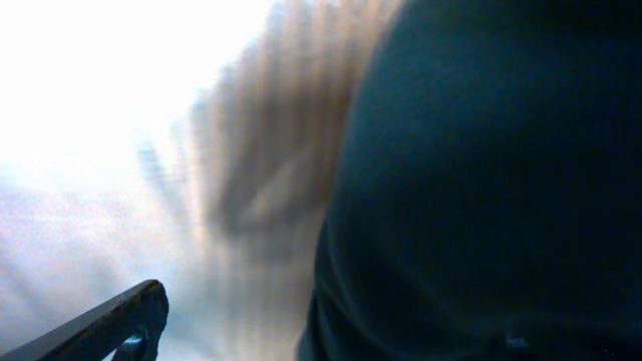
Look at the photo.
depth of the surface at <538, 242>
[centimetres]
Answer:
around 9.2 centimetres
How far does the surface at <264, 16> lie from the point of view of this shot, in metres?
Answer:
around 0.072 metres
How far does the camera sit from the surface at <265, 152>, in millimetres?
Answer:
around 97 millimetres
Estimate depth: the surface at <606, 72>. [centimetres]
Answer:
around 7.3 centimetres
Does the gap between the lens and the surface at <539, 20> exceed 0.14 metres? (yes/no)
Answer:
no
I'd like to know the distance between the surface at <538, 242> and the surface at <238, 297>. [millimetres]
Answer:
around 120 millimetres
